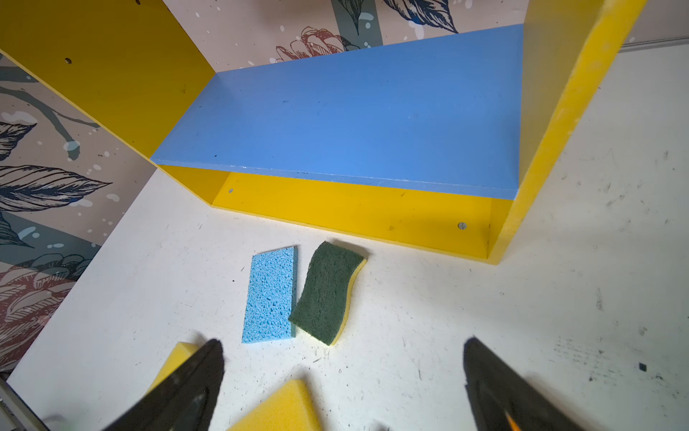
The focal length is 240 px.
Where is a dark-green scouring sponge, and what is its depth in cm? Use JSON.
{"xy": [321, 310], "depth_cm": 30.4}
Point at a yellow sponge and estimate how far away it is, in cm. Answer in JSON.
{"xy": [285, 412], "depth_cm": 26.0}
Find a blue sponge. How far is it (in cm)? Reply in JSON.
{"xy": [273, 265], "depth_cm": 36.9}
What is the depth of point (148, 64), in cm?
36.9
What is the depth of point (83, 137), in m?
0.578
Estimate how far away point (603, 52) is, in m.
0.096
